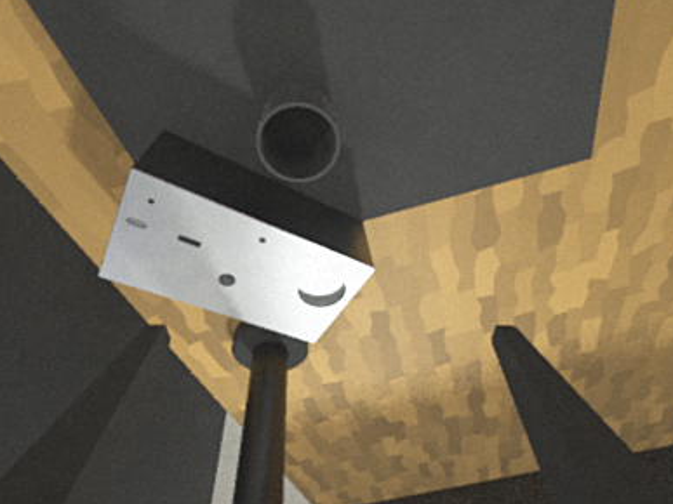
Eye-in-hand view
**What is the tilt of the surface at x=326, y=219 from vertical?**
around 0°

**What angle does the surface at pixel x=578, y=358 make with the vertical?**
around 90°

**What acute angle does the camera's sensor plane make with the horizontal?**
around 39°

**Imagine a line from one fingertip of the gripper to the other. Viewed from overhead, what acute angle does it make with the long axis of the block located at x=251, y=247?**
around 30°

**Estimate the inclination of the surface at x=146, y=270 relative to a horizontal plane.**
around 0°

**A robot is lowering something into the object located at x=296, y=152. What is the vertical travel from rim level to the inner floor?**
around 2 in

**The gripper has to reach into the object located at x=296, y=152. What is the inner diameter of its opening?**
around 2 in

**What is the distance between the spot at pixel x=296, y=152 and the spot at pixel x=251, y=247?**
around 3 in

